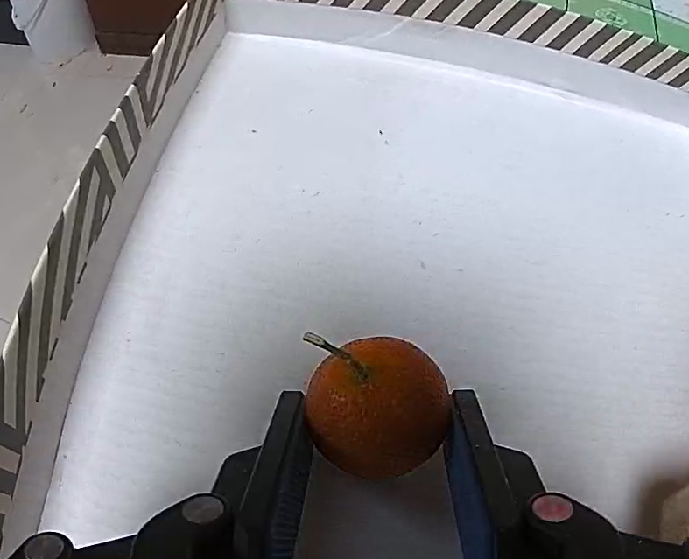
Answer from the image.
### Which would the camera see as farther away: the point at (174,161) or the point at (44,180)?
The point at (44,180).

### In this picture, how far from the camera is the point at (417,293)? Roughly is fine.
15 cm.

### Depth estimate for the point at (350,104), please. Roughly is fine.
19 cm.

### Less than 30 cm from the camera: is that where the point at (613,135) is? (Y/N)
Y.

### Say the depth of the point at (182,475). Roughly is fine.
12 cm.

